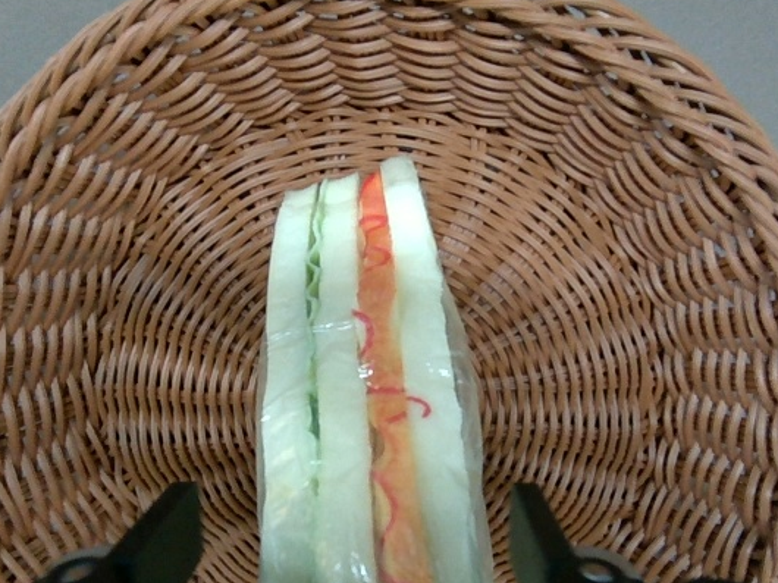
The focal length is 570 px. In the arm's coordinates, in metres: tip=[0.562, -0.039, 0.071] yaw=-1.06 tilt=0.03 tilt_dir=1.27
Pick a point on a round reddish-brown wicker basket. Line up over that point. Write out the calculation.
Round reddish-brown wicker basket: pixel (634, 322)
Where the gripper would land: (359, 496)
Offset right in the image ≈ 0.100 m
Offset up in the image ≈ 0.041 m
Image right, in the arm's axes = (cos(yaw), sin(yaw)) = (cos(-1.06), sin(-1.06)) = (0.489, -0.872)
Image up, in the arm's axes = (-sin(yaw), cos(yaw)) = (0.872, 0.489)
Move = offset right × image right + offset up × image up = 0.100 × (0.489, -0.872) + 0.041 × (0.872, 0.489) = (0.085, -0.067) m
Target = tip + move = (0.562, -0.039) + (0.085, -0.067) = (0.647, -0.106) m
Distance to move = √(0.085² + (-0.067)²) = 0.108 m
Lined up before the move (within 0.02 m)? 0.108 ≥ 0.02, so no
